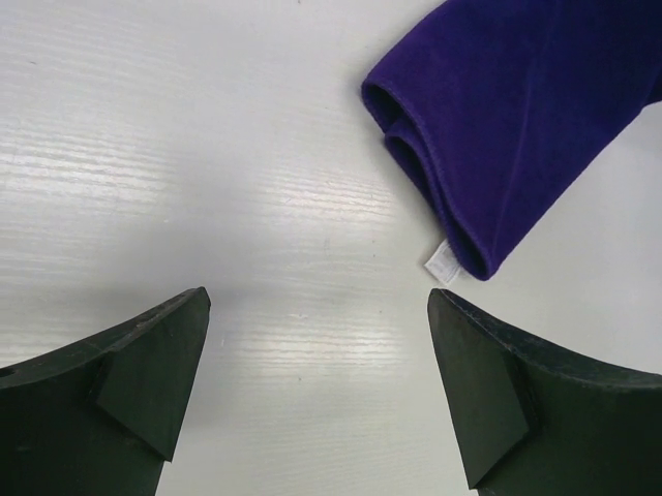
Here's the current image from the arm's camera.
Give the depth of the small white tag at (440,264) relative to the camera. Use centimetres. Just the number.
26.4
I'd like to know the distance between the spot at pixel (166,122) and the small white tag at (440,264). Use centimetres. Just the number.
17.9
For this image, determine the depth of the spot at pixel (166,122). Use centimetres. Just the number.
19.0
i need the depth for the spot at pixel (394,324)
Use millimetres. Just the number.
252
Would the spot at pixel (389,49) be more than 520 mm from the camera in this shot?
nope
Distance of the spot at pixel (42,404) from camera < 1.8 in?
nope
